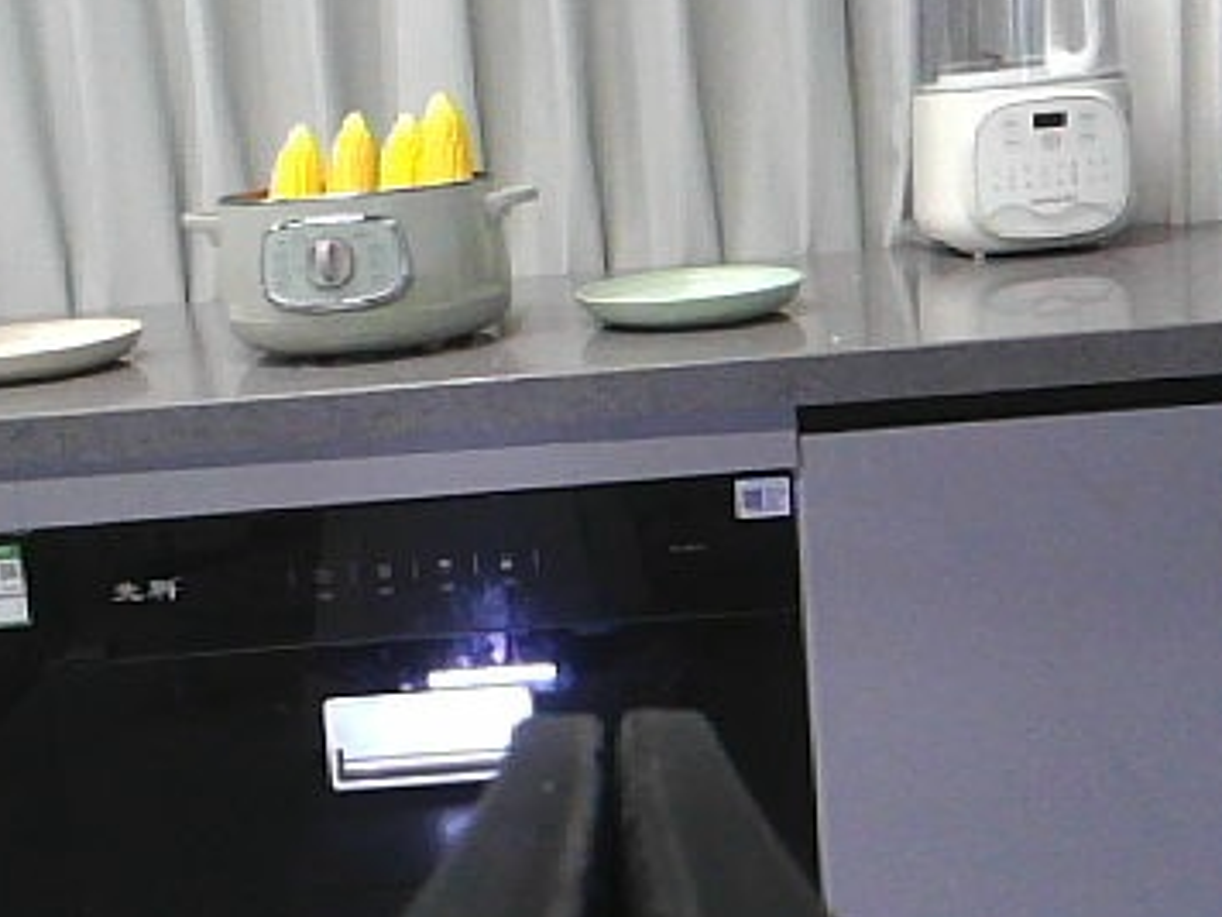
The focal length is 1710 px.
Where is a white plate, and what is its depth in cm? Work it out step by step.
Location: (677, 297)
Endpoints: (582, 303), (794, 290)
Size in the image = sqrt((794 - 582)^2 + (303 - 290)^2) = 212 px
Physical size ≈ 18.0 cm
Depth = focal length * physical size / size in the image = 1710 * 18.0 / 212 = 145.2 cm
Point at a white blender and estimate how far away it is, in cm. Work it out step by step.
Location: (1021, 149)
Endpoints: (921, 61), (1117, 61)
Size in the image = 1117 - 921 = 196 px
Physical size ≈ 20.6 cm
Depth = focal length * physical size / size in the image = 1710 * 20.6 / 196 = 179.7 cm
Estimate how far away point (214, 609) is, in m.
1.312
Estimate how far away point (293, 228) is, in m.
1.347
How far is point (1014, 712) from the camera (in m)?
1.314
